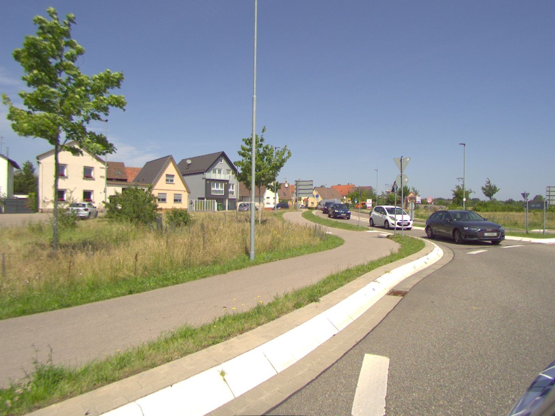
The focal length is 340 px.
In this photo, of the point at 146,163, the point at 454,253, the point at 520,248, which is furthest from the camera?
the point at 146,163

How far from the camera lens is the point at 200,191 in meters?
62.9

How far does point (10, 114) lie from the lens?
841 centimetres

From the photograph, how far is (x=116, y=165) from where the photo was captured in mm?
57415

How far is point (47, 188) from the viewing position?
3672 cm

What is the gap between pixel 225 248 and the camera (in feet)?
32.6

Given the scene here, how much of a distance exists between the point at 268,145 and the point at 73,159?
2857 centimetres

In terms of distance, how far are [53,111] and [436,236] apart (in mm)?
17019

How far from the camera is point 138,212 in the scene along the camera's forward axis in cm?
1428

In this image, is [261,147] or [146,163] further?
[146,163]

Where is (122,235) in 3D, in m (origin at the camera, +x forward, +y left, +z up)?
(11.22, 5.07, -0.87)

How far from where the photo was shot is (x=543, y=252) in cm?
1151

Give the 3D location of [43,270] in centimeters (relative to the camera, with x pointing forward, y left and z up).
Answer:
(653, 447, -115)

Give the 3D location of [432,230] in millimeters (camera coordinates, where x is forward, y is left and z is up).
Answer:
(17793, -7976, -1107)

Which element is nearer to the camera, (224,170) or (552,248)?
(552,248)

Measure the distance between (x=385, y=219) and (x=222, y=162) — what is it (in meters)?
46.0

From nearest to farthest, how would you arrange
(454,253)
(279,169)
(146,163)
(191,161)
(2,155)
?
(454,253) → (279,169) → (2,155) → (146,163) → (191,161)

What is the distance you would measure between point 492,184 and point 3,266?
7905 cm

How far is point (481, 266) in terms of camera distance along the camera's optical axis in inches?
350

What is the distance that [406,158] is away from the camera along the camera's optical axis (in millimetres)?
16662

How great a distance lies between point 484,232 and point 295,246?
26.2ft

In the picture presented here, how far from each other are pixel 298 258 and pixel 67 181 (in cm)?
3732

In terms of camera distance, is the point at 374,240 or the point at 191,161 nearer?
the point at 374,240
